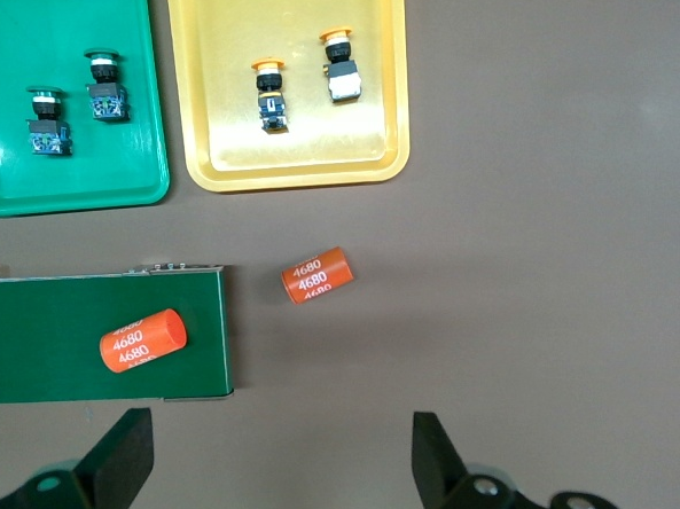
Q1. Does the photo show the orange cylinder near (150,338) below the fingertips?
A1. No.

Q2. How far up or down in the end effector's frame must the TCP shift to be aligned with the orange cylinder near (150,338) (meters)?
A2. Move the gripper 0.065 meters down.

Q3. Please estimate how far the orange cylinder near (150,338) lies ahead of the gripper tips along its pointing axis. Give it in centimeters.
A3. About 32.6 centimeters along the axis.

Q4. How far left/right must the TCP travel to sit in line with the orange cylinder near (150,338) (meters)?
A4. About 0.170 meters left.

